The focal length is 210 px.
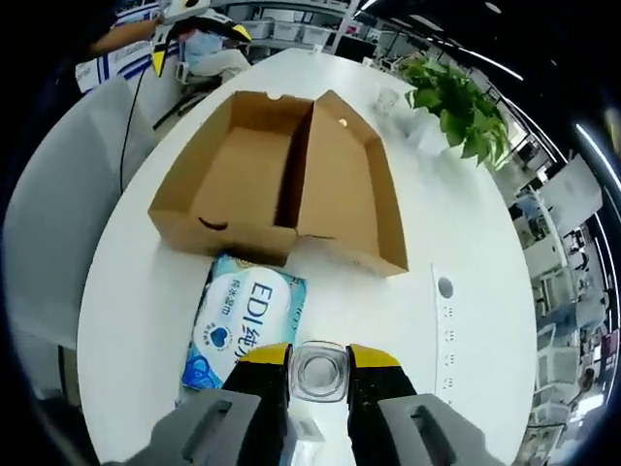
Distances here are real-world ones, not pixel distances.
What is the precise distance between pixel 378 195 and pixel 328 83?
1.942ft

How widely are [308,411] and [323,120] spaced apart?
1.363 feet

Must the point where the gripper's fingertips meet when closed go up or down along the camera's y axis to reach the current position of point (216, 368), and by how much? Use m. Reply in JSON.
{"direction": "down", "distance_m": 0.040}

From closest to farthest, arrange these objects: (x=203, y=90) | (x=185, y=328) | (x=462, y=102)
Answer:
(x=185, y=328) < (x=462, y=102) < (x=203, y=90)

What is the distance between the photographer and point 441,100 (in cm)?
33.2

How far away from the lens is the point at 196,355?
13.3 cm

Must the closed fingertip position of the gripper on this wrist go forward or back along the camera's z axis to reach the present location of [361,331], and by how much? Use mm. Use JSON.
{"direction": "forward", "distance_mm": 119}

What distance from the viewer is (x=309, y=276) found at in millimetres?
259

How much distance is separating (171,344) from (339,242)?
224 millimetres

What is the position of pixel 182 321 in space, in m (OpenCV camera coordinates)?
(-0.161, 0.085, 0.191)

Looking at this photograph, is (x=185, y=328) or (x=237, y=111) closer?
(x=185, y=328)

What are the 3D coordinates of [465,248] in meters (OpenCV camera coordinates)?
(0.330, -0.003, 0.382)

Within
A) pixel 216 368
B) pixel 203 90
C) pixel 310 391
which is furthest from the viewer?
pixel 203 90

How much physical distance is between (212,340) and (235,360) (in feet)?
0.082

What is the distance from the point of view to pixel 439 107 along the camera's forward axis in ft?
1.150

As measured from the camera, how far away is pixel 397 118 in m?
0.582

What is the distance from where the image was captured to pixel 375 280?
11.18 inches

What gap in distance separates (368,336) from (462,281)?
246 mm

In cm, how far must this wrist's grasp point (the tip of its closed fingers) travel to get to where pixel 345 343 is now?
12.5

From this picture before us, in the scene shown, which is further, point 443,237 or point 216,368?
point 443,237

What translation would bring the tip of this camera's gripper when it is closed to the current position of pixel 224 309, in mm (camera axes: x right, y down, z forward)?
(-91, -5, 27)

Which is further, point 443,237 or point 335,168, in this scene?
point 443,237

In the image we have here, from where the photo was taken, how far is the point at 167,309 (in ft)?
0.624

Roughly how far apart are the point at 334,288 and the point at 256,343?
13.4 centimetres

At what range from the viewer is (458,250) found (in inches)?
14.53

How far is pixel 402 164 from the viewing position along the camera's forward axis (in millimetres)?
437

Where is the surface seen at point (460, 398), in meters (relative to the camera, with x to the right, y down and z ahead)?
(0.255, 0.271, 0.230)
